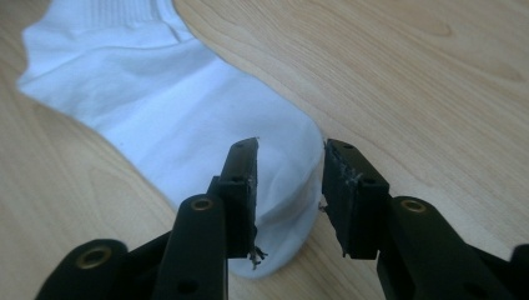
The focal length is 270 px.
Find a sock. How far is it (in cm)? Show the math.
Pixel: (121, 71)
Edges: (137, 168), (226, 64)
Apparent span = sqrt((226 - 137)**2 + (168 - 64)**2) = 137 px
Real span ~ 8.3 cm
Distance from the camera = focal length * real span / apparent span = 270 * 8.3 / 137 = 16.4 cm
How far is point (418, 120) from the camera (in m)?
0.164
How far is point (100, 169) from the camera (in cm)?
15.9
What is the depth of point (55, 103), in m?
0.162
